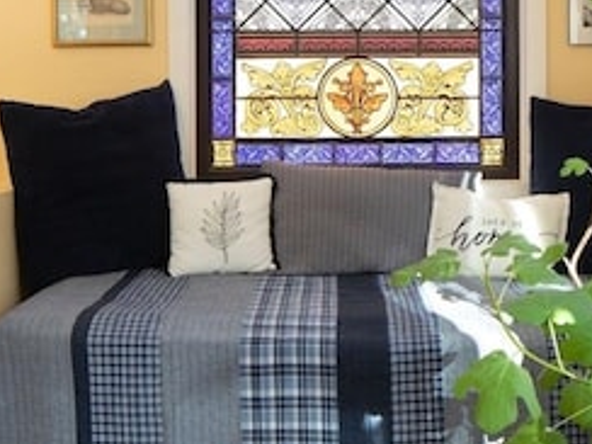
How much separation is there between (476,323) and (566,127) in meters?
0.96

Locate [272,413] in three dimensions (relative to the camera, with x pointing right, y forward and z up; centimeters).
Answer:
(-5, 209, -45)

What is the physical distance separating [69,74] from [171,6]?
0.43m

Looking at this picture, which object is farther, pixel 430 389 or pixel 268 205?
pixel 268 205

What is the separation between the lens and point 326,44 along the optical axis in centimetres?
307

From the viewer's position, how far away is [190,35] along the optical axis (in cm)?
302

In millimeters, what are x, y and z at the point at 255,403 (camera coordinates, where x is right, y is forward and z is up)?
(-90, 2097, -425)

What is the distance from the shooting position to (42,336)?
7.09ft

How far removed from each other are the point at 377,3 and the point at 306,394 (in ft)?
5.07

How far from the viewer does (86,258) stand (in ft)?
8.90

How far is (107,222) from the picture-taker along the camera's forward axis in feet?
9.01

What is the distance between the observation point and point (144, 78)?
305 centimetres

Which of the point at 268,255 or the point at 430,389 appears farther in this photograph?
the point at 268,255

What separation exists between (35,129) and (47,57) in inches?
18.9

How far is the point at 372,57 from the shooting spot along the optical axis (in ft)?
10.0

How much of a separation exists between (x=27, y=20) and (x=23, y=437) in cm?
154

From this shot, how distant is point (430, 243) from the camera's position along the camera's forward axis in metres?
2.74

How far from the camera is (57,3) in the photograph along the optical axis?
119 inches

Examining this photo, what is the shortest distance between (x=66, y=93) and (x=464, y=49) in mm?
1424

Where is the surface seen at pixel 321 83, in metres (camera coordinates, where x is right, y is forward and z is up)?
(0.10, 3.08, 0.50)

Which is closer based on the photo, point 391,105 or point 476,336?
point 476,336
